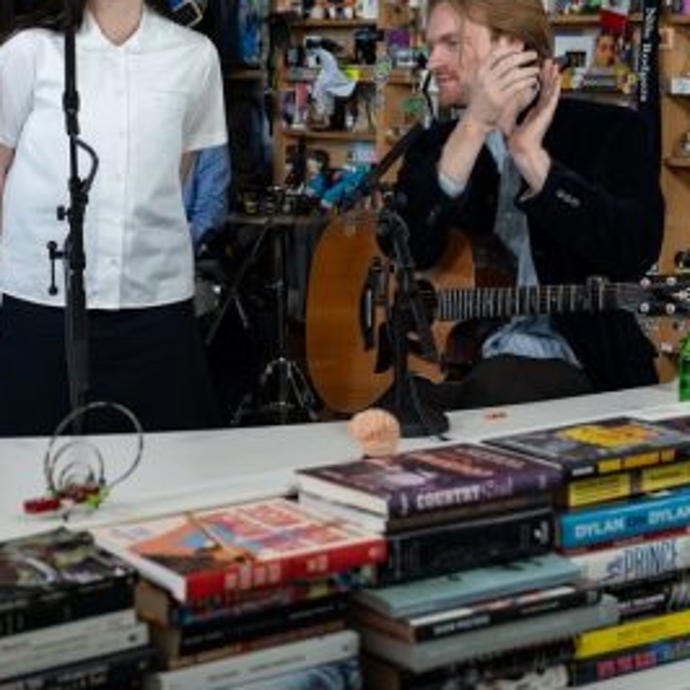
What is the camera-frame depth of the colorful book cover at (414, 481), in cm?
187.3
